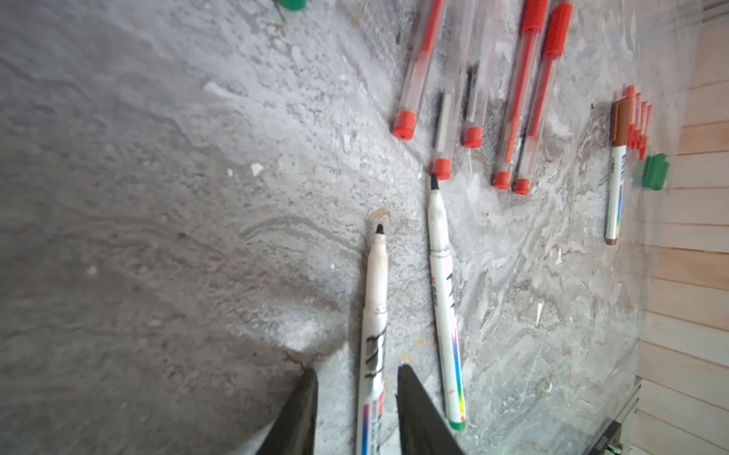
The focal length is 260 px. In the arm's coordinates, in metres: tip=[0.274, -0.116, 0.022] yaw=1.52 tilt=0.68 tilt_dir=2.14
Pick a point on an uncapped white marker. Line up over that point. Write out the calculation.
Uncapped white marker: pixel (375, 299)
Going straight down, the gripper lands at: (337, 365)
Error right in the picture ≈ 0.015 m
Error up in the picture ≈ 0.025 m
Picture right, in the arm's axes = (cos(yaw), sin(yaw)) = (cos(1.52), sin(1.52)) = (0.051, 0.999)
Picture up, in the arm's axes = (-sin(yaw), cos(yaw)) = (-0.999, 0.051)
Move = error right * picture right + error up * picture up = 0.015 * (0.051, 0.999) + 0.025 * (-0.999, 0.051) = (-0.024, 0.016) m
Target = tip + move = (0.274, -0.116) + (-0.024, 0.016) = (0.250, -0.100) m
Length of the move = sqrt((-0.024)^2 + 0.016^2) = 0.029 m
Already lined up (within 0.02 m)? 0.029 >= 0.02, so no
